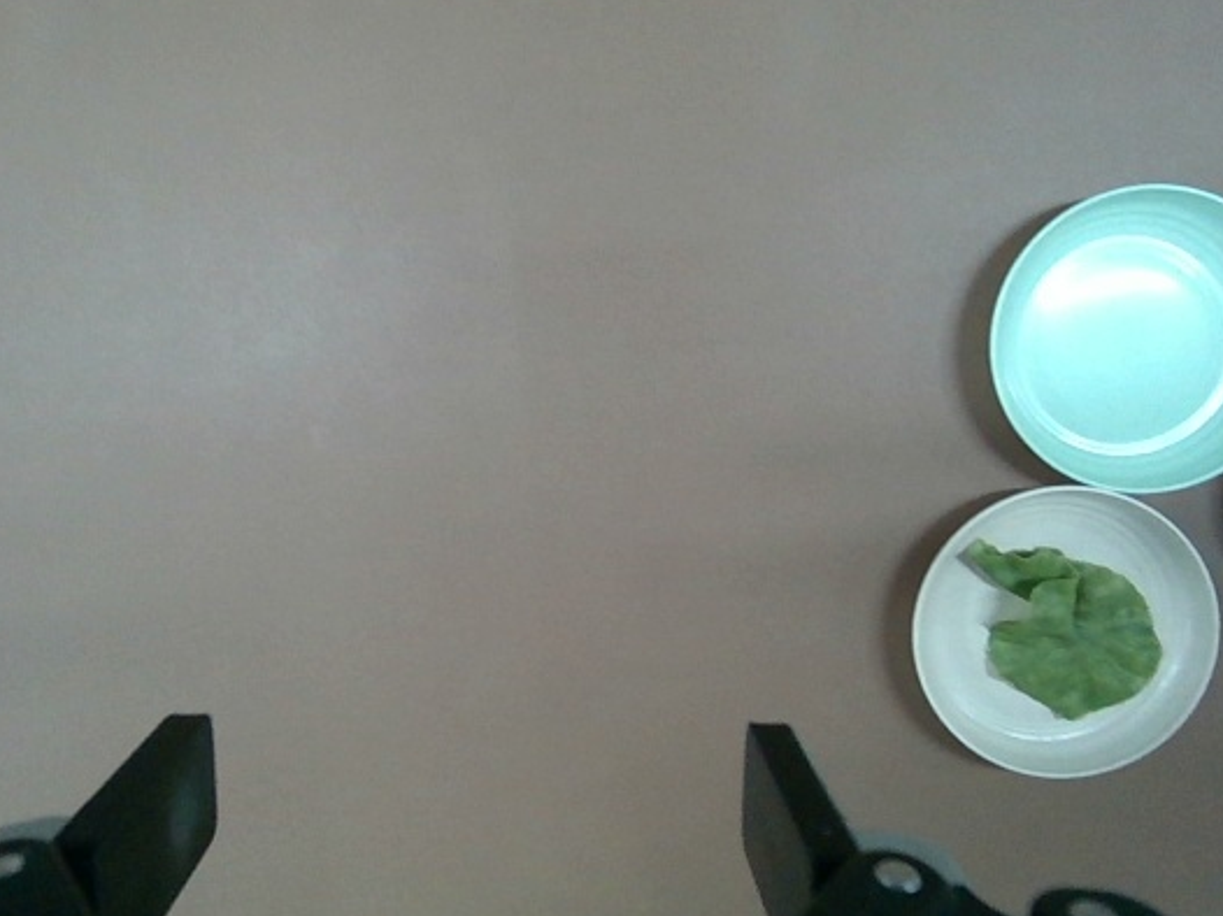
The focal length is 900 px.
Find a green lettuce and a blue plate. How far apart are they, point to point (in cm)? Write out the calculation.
Green lettuce: pixel (1084, 649), depth ≈ 59.3 cm
Blue plate: pixel (1131, 328), depth ≈ 58.8 cm
Gap across the image ≈ 21.4 cm
Depth gap = 59.3 − 58.8 = 0.5 cm
Straight-line distance = √(gap across the image² + depth gap²) = √(21.4² + 0.5²) = 21.4 cm
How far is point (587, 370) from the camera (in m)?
0.62
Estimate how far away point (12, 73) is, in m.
0.62
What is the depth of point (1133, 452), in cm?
59.1
